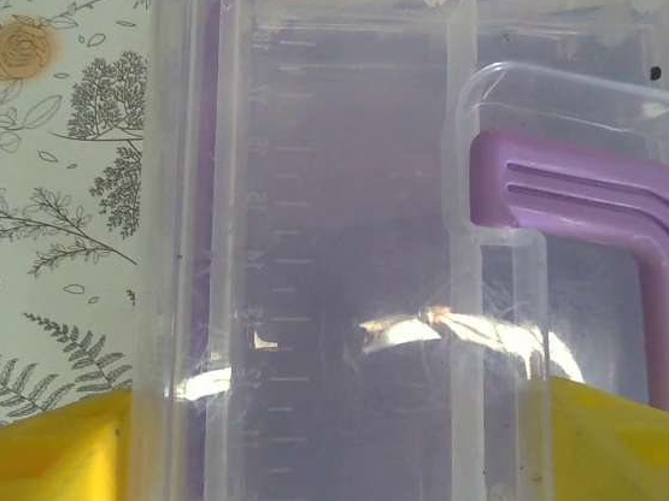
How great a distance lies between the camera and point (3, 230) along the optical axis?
0.651ft

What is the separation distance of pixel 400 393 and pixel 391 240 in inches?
2.35

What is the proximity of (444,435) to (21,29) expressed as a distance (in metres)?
0.252

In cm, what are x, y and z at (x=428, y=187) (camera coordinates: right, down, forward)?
(3.8, -2.6, 19.0)

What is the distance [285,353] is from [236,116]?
0.095 m

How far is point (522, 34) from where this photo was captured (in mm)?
208

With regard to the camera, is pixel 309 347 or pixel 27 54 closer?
pixel 309 347

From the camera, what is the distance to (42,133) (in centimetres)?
20.2

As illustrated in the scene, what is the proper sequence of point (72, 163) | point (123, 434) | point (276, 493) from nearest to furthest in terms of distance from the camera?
1. point (123, 434)
2. point (276, 493)
3. point (72, 163)

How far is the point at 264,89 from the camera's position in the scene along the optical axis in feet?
0.612

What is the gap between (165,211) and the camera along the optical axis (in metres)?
0.188

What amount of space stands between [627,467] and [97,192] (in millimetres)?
207

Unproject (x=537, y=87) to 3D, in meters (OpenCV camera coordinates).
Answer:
(0.090, -0.073, 0.206)

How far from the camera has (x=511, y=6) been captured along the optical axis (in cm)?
20.8

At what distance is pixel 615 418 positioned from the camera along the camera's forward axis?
7.5 cm

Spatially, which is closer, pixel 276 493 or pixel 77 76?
pixel 276 493

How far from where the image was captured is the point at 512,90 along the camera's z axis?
0.671ft

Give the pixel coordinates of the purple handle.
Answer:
(615, 200)
